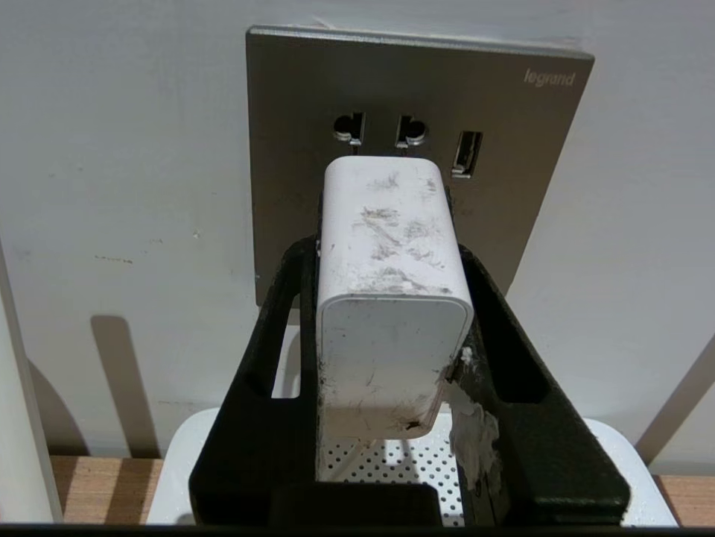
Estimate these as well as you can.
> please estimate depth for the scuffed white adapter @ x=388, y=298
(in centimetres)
Somewhere near 8.9 centimetres.
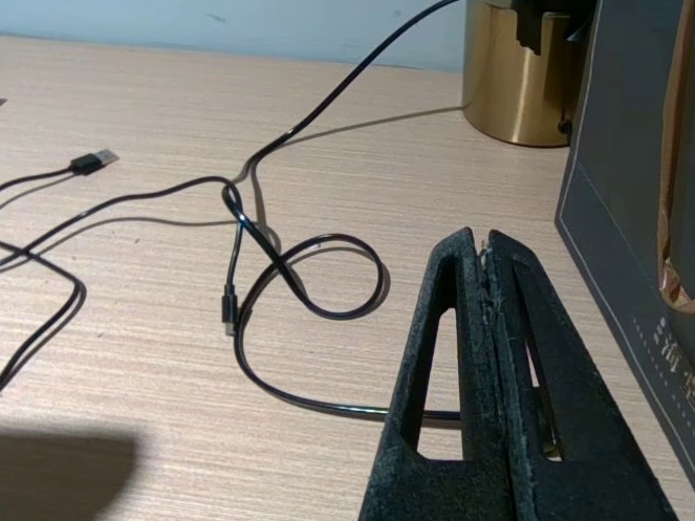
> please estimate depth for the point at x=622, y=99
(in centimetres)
Somewhere near 32.5 centimetres.
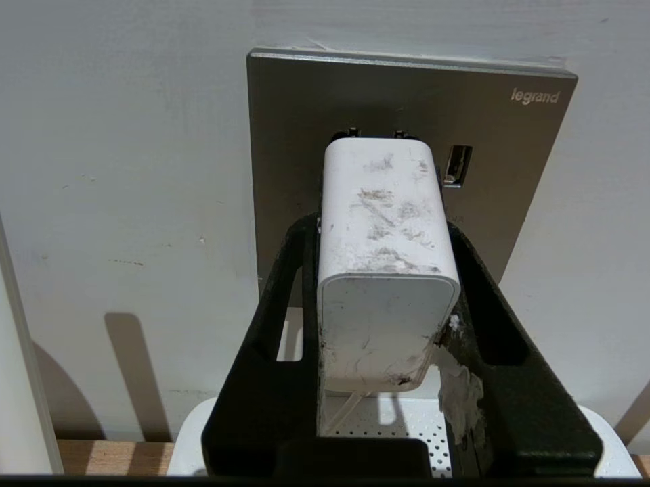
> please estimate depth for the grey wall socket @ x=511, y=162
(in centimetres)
Somewhere near 12.5 centimetres.
